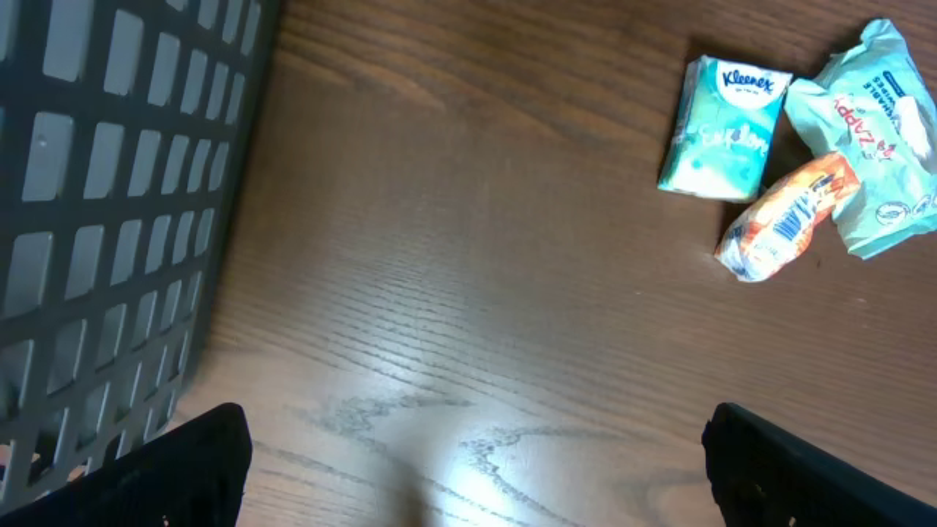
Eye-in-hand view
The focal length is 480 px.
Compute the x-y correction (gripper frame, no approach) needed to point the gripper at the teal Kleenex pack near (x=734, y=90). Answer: It's 0.143 m to the right and 0.045 m up.
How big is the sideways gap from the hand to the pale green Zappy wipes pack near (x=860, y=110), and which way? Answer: About 0.209 m to the right.
